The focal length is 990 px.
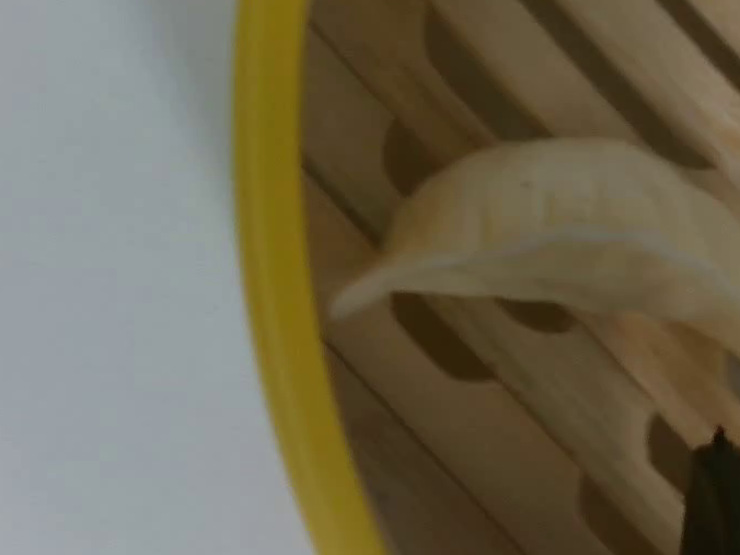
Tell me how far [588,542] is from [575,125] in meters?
0.060

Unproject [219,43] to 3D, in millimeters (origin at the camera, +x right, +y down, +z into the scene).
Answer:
(-25, -39, 168)

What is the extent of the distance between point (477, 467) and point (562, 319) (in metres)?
0.024

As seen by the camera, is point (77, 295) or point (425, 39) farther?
point (77, 295)

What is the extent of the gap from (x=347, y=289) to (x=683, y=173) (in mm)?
51

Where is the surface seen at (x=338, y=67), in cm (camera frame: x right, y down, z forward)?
(-0.4, -2.9, 13.9)

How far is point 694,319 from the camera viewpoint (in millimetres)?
139

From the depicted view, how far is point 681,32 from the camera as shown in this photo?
140 millimetres

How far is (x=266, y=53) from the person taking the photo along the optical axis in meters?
0.104

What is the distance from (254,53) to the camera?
0.104 meters

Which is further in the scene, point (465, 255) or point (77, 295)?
point (77, 295)

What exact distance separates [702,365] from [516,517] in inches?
1.35

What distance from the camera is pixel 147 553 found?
0.556ft

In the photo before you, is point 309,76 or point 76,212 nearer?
point 309,76

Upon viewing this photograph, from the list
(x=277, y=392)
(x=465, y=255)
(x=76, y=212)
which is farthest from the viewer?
(x=76, y=212)

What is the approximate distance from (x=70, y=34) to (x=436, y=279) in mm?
77

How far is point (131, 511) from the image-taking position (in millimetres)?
169

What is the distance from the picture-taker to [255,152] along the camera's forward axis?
0.104 m

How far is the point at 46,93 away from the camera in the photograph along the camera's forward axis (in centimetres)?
16.7

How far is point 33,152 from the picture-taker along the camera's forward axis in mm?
167

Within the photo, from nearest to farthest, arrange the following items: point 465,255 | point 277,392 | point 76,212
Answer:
point 277,392 < point 465,255 < point 76,212

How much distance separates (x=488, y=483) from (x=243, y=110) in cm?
6.6

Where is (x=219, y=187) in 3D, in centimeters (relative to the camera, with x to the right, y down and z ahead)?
(-2.5, -1.5, 16.8)
